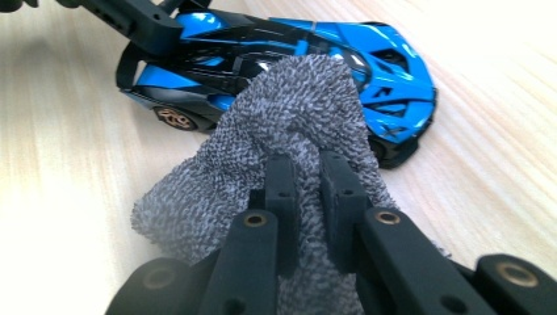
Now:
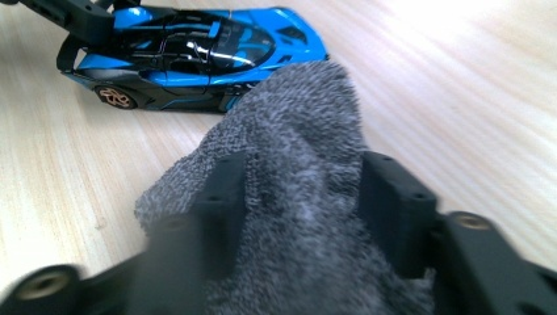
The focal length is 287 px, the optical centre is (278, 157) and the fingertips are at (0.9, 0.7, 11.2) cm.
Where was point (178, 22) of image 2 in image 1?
[256, 38]
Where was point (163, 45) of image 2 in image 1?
[238, 65]
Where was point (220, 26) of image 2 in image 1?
[307, 46]
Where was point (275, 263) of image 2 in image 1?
out of view
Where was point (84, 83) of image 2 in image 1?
[143, 102]
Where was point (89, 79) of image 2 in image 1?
[149, 99]
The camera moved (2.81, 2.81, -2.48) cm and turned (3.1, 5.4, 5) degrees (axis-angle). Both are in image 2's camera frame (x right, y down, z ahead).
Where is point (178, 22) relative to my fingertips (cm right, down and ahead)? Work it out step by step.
In image 1: (256, 38)
Lens distortion: small
With the camera's turn undone = (256, 38) rotated by (-3.1, -5.4, -5) degrees = (220, 58)
Parallax in x = 220 - 178 = 42 px
Pixels from centre = 220 - 278 = -58 px
Depth = (focal length * move right - pixels from centre * move ahead) / parallax = (287 * 2.81 - (-58) * (-2.48)) / 42 = (806.47 - 143.84) / 42 = 662.63 / 42 = 15.8 cm
Right of the camera = (x - centre x) * depth / focal length = (178 - 278) * 15.8 / 287 = -5.5 cm
Down from the camera = (y - centre y) * depth / focal length = (22 - 157) * 15.8 / 287 = -7.4 cm
From the fingertips = (right, down, depth) - fingertips = (-5.5, -7.4, 15.8) - (0.9, 0.7, 11.2) = (-6.4, -8.1, 4.6) cm
If I closed now, would that point be between the fingertips? no
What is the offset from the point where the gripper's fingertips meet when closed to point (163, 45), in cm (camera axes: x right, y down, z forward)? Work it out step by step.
In image 1: (238, 65)
Lens distortion: small
With the camera's turn undone = (238, 65) rotated by (-3.1, -5.4, -5) degrees = (204, 85)
Parallax in x = 204 - 163 = 41 px
Pixels from centre = 204 - 278 = -74 px
Depth = (focal length * move right - pixels from centre * move ahead) / parallax = (287 * 2.81 - (-74) * (-2.48)) / 41 = (806.47 - 183.52) / 41 = 622.95 / 41 = 15.2 cm
Right of the camera = (x - centre x) * depth / focal length = (163 - 278) * 15.2 / 287 = -6.1 cm
Down from the camera = (y - centre y) * depth / focal length = (45 - 157) * 15.2 / 287 = -5.9 cm
From the fingertips = (right, down, depth) - fingertips = (-6.1, -5.9, 15.2) - (0.9, 0.7, 11.2) = (-7.0, -6.6, 4.0) cm
If I closed now, would that point be between the fingertips? no
